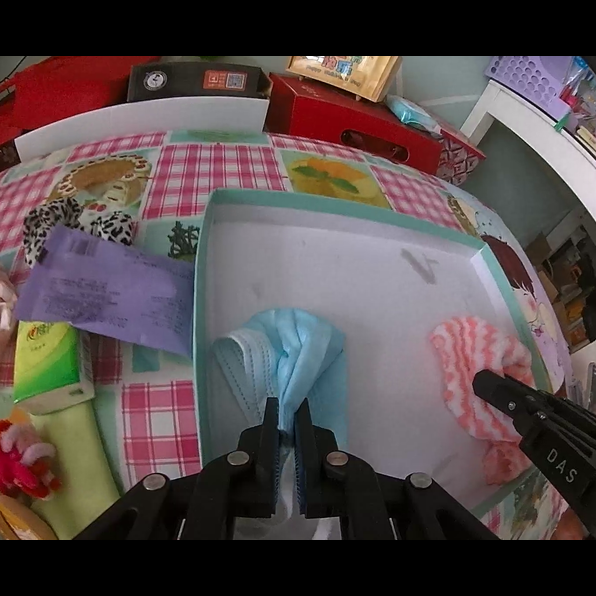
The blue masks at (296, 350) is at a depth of 4.9 inches.
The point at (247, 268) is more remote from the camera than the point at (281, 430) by 2.8 inches.
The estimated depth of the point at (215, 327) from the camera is 5.5 inches.
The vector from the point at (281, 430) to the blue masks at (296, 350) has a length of 1.5 inches.
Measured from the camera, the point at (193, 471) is 3.9 inches away.
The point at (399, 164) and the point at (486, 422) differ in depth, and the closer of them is the point at (486, 422).
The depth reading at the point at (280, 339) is 5.2 inches.
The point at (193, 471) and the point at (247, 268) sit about 4.7 inches from each other.
